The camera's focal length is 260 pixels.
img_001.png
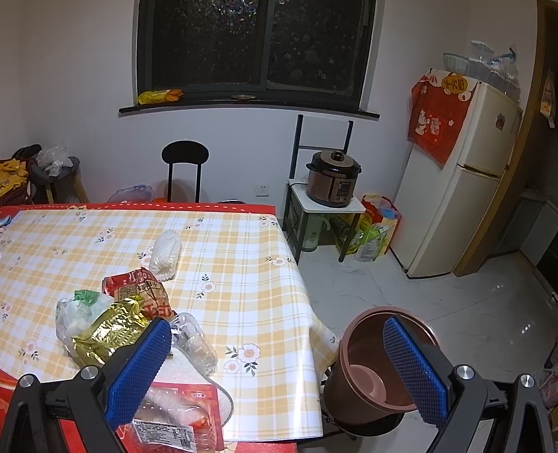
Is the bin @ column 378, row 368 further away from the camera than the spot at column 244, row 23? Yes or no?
no
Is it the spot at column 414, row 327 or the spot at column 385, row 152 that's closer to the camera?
the spot at column 414, row 327
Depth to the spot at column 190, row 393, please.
0.274 m
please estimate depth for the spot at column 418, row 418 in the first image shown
0.867 m
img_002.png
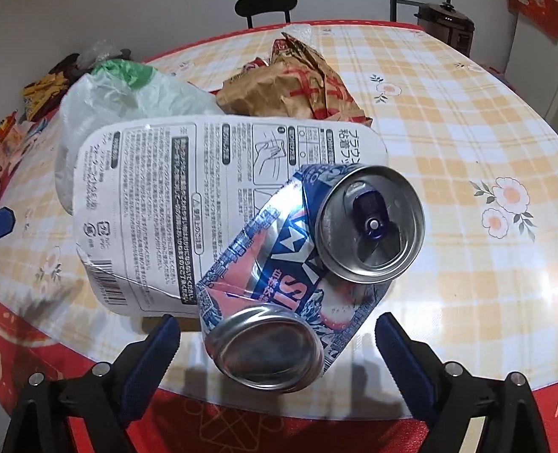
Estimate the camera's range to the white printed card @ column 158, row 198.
0.111 m
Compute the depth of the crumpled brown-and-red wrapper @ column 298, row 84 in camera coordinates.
0.165 m
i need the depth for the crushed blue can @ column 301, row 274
0.120 m
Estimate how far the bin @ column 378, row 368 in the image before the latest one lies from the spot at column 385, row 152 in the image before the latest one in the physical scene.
1.543 m
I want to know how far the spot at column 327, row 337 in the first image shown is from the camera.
0.480 m
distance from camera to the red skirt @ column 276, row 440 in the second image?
0.117 m
